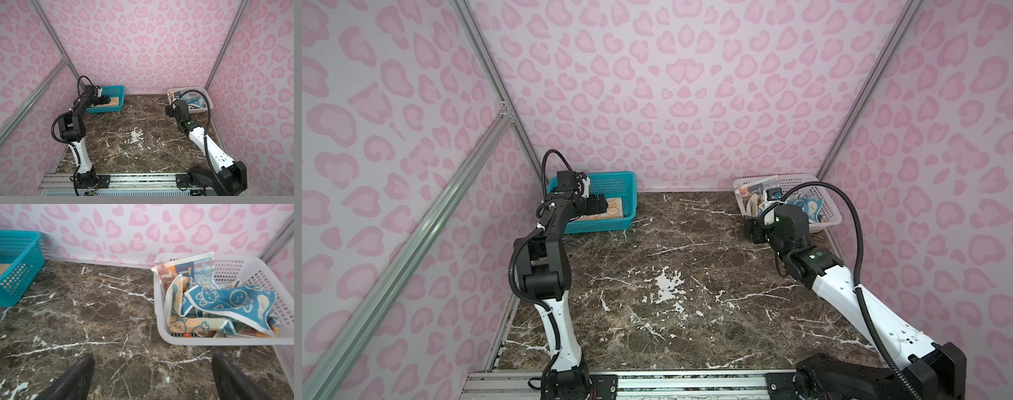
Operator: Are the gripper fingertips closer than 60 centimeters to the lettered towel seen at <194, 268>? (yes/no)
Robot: Yes
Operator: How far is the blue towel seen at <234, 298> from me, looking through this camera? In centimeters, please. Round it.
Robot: 40 centimeters
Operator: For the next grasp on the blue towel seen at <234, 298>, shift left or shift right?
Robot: Right
